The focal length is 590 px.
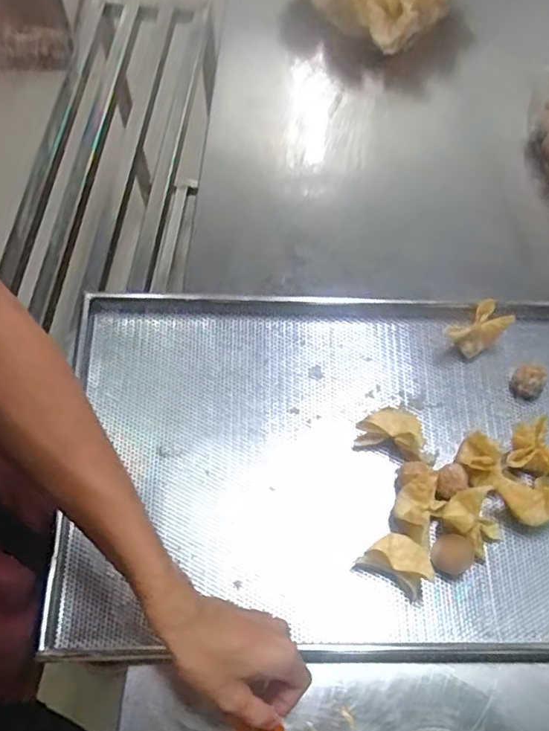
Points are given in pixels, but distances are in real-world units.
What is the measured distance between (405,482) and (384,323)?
0.209 meters

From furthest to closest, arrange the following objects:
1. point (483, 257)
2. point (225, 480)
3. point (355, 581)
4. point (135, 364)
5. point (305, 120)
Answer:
point (305, 120) > point (483, 257) > point (135, 364) > point (225, 480) > point (355, 581)

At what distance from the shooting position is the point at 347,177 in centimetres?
92.2

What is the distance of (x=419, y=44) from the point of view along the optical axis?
42.31 inches

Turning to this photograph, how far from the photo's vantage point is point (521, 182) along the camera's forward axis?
3.033 feet

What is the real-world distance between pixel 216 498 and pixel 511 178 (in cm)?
66.7

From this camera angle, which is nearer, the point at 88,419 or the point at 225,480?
the point at 88,419

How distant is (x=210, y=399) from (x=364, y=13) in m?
0.716

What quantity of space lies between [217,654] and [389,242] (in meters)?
0.664

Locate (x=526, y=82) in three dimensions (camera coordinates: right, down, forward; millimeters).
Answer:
(360, -380, 943)

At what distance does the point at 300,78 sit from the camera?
3.453ft

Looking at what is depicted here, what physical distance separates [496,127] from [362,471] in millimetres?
628

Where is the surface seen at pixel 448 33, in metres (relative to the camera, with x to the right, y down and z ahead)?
(0.277, -0.498, 1.072)

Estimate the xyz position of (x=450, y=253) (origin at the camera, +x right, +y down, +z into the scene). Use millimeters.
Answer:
(249, -142, 881)

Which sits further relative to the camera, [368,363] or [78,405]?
[368,363]

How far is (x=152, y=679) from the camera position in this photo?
0.509 m

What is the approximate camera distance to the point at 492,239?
875 millimetres

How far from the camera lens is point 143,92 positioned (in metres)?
1.855

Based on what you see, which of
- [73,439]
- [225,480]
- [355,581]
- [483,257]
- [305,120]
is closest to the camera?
[73,439]

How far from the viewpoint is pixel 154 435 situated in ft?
2.116

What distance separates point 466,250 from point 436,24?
0.421 metres

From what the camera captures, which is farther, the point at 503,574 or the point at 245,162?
the point at 245,162

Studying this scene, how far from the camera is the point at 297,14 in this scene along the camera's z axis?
114.7 centimetres
